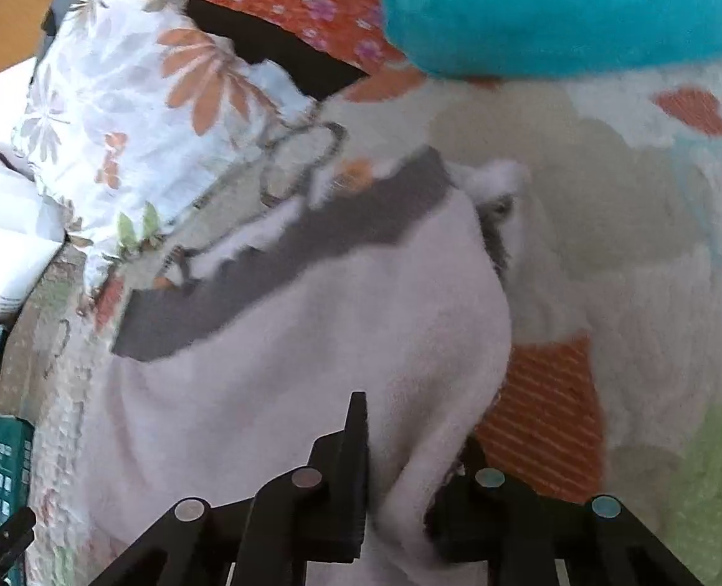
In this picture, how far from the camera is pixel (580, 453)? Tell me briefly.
Looks like 13 centimeters.

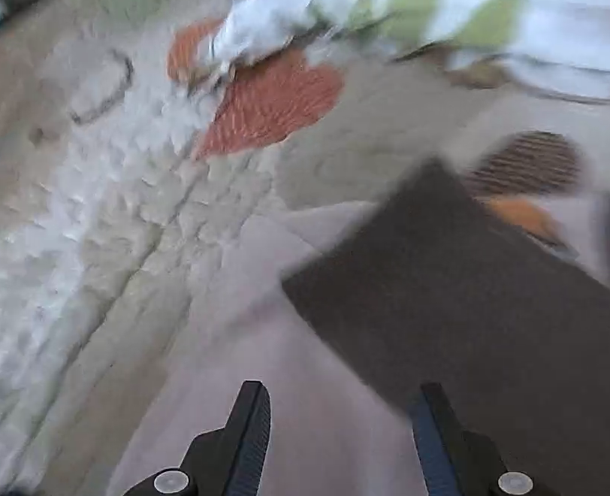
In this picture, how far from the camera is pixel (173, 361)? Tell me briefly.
Looks like 19 centimeters.

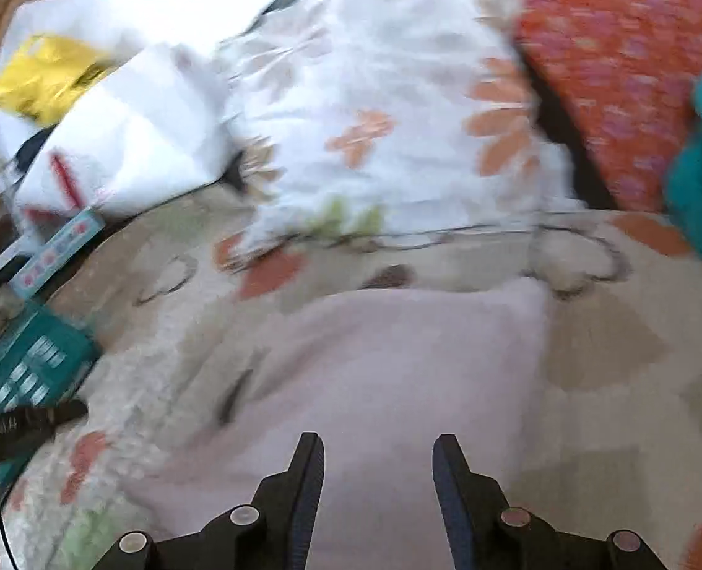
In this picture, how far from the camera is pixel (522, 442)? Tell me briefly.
Looks like 20 centimeters.

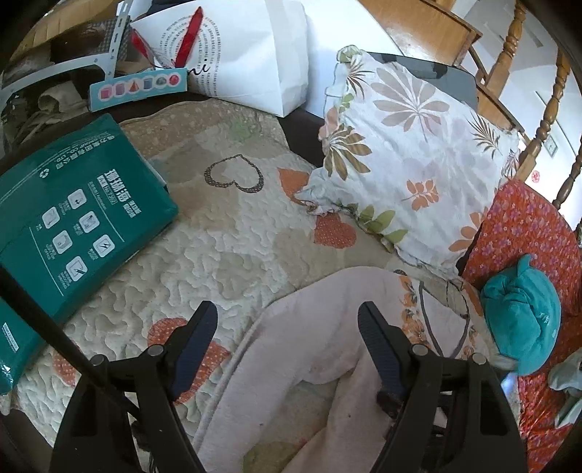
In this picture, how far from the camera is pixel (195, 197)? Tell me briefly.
Looks like 31 centimeters.

